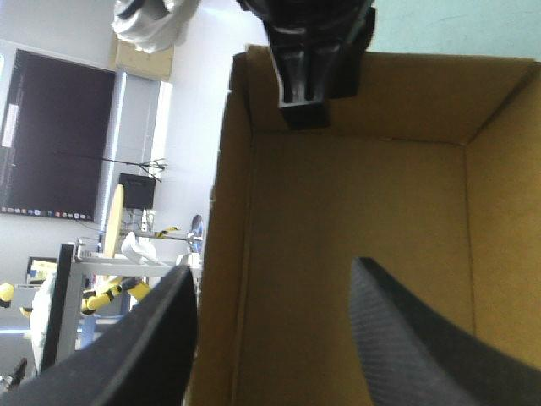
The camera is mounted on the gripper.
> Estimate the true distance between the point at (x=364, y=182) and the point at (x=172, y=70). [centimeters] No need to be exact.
594 centimeters or so.
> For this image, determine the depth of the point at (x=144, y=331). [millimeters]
The point at (x=144, y=331) sits about 82 millimeters away.
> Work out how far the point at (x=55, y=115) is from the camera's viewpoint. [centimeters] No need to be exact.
510 centimeters or so.
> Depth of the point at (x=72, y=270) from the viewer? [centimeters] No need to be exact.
Its depth is about 166 centimeters.
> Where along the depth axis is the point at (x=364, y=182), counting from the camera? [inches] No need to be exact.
11 inches from the camera.
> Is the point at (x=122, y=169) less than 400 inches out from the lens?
yes
